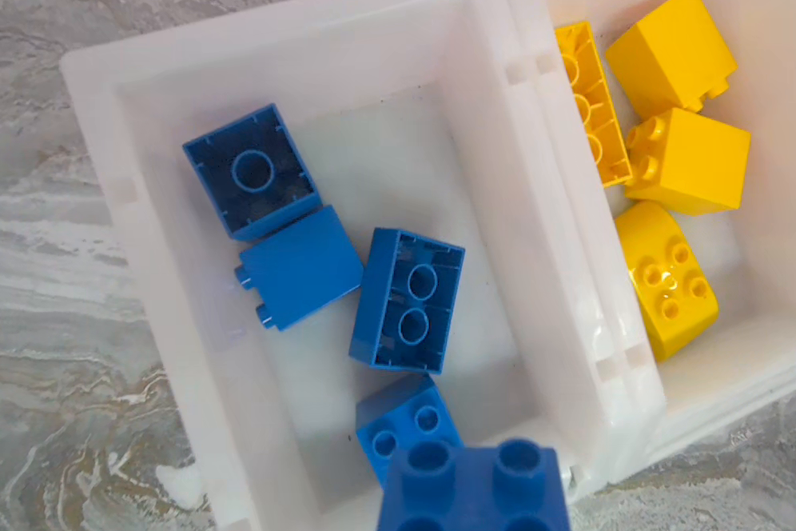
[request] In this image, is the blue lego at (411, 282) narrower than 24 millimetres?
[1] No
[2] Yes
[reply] [1]
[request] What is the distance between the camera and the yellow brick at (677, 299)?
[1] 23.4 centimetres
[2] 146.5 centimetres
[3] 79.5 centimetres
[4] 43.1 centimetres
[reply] [1]
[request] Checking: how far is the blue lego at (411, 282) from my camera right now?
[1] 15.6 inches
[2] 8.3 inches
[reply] [2]
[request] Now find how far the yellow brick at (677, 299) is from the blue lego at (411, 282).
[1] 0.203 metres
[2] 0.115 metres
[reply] [2]
